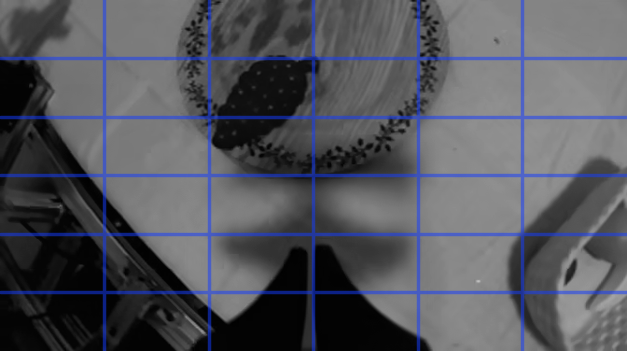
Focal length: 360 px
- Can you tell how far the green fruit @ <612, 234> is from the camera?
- approx. 0.292 m
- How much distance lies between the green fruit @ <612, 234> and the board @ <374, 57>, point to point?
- approx. 0.325 m
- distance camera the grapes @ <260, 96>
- approx. 0.333 m
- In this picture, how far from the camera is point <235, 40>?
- approx. 0.388 m
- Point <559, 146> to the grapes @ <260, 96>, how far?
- approx. 0.334 m
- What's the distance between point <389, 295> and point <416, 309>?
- approx. 0.034 m
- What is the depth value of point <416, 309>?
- approx. 0.345 m
